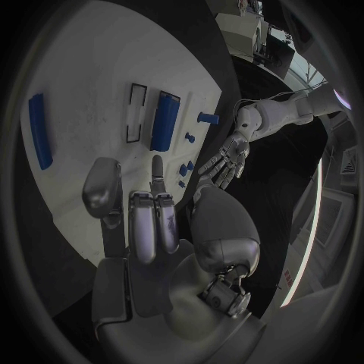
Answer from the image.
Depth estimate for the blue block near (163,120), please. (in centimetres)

Its depth is about 12.1 cm.

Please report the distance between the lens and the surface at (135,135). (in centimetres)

About 11.8 cm from the camera.

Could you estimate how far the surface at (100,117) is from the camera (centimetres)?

The surface at (100,117) sits about 8.0 cm away.

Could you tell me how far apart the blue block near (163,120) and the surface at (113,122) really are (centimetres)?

That's roughly 6.2 cm.

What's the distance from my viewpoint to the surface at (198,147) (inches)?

Roughly 12.6 in.

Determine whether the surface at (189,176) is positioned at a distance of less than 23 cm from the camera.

nope

